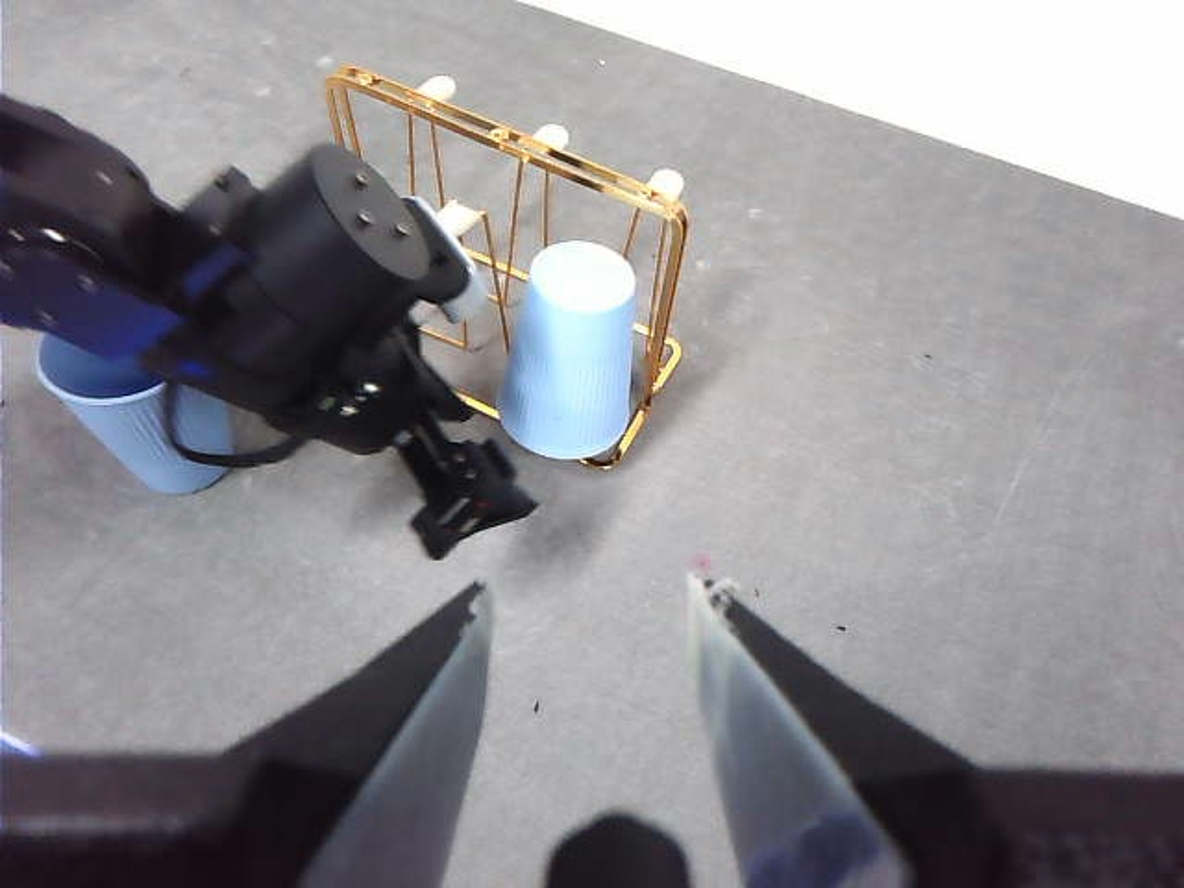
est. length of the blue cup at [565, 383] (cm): 12.5
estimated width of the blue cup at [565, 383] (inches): 2.6
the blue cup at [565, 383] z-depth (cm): 45.4
